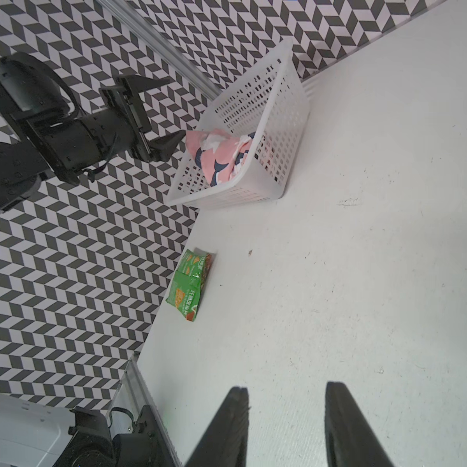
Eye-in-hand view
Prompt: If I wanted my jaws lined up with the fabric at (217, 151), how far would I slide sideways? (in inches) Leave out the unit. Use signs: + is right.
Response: -3.1

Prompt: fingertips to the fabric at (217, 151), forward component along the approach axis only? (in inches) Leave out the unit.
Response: 17.2

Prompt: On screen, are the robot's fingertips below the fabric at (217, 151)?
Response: yes

